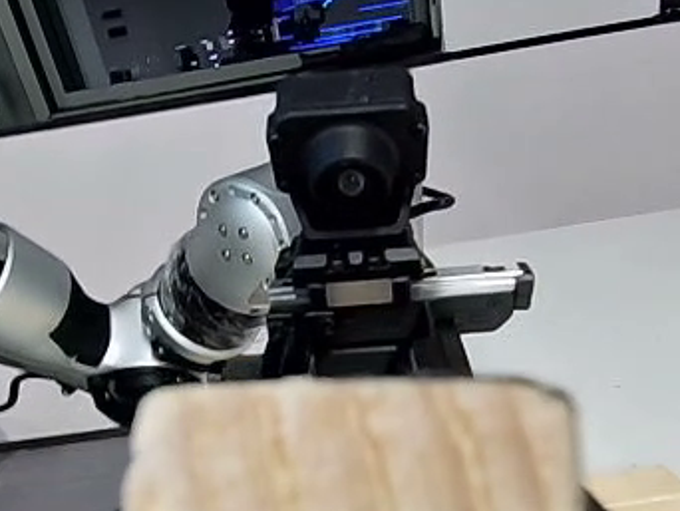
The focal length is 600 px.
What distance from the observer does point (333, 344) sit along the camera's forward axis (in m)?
0.226

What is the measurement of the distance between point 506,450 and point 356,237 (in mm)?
168

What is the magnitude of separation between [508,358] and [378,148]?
1.302 feet

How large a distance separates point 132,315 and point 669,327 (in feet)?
1.536

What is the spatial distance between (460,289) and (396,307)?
0.090 ft

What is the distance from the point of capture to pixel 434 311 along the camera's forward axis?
9.19 inches

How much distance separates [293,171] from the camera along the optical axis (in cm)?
21.4

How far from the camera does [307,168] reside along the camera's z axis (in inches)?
8.32

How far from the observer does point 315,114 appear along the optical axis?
20.6cm

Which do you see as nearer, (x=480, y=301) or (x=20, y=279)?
(x=480, y=301)

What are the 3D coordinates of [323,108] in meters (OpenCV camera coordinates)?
(-0.005, -0.045, 0.206)

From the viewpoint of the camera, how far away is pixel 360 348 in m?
0.226

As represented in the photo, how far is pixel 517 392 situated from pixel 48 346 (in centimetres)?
35.1

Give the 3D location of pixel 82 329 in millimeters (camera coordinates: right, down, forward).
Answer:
(-151, 45, 368)

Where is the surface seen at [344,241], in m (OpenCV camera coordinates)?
(0.002, -0.005, 0.224)

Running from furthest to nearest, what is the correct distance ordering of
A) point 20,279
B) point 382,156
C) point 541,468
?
point 20,279 > point 382,156 > point 541,468

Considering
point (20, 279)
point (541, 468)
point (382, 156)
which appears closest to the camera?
point (541, 468)

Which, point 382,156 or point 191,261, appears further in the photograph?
point 191,261

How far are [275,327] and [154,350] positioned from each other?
177 millimetres

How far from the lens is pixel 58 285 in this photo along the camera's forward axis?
36.5 centimetres

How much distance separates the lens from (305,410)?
0.198 feet

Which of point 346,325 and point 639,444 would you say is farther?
point 639,444

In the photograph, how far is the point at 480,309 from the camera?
0.238 metres
